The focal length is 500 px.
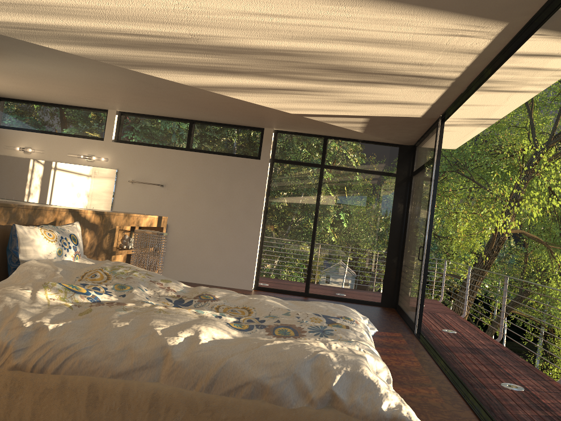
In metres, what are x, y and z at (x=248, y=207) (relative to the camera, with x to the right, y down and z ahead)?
(-0.48, -0.04, 7.67)

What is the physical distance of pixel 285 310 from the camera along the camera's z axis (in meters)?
2.64

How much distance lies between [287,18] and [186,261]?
5.37 metres

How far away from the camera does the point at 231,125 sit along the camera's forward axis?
7831 millimetres

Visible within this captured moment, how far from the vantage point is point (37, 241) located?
281cm

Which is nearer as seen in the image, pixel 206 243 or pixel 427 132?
pixel 427 132

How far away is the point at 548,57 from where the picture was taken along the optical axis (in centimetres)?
367

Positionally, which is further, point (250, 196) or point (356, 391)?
point (250, 196)

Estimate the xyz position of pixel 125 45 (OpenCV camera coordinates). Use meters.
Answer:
(-1.01, -1.09, 3.36)

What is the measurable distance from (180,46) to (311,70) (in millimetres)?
1036

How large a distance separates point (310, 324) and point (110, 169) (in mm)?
6292

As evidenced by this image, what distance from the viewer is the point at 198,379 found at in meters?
1.70

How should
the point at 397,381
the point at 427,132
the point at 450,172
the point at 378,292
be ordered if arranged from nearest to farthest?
1. the point at 397,381
2. the point at 427,132
3. the point at 378,292
4. the point at 450,172

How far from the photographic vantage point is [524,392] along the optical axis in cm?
372

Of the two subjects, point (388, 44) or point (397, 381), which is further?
point (397, 381)

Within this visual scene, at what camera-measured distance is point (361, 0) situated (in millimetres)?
2714

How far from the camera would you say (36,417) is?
172 centimetres

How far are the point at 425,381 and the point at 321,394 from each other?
242 centimetres

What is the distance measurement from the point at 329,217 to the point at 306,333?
5.46 meters

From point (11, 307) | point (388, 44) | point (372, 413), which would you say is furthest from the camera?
point (388, 44)

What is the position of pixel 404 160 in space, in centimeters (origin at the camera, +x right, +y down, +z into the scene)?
(189, -76, 754)

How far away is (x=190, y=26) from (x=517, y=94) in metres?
3.31

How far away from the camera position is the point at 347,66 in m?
3.81
